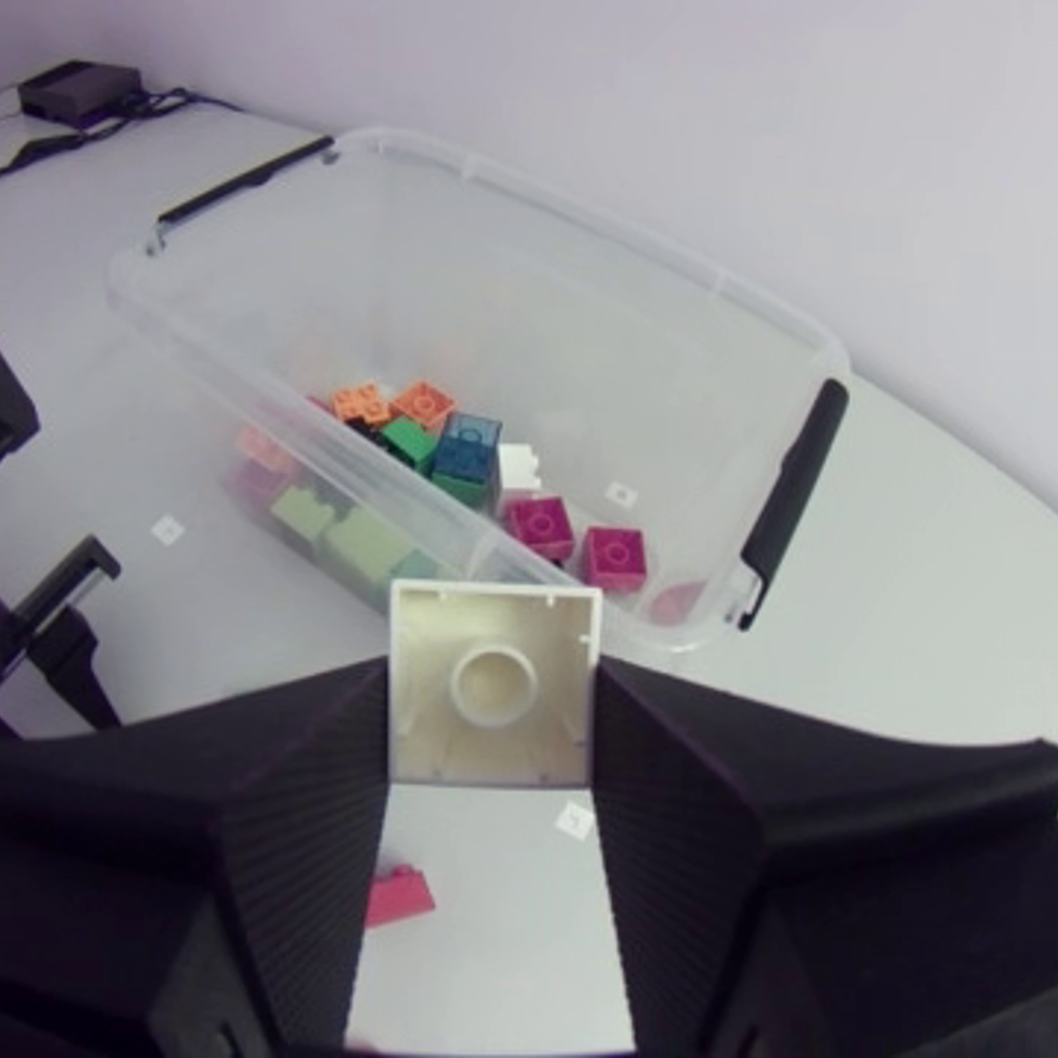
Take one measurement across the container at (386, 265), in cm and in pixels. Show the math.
Actual size ~ 22.2 cm
Edge pixels: (364, 594), (546, 192)
Size in the image = sqrt((546 - 364)**2 + (594 - 192)**2) = 441 px
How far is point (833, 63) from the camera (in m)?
0.38
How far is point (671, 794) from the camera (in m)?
0.07
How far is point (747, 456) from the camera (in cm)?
30.8
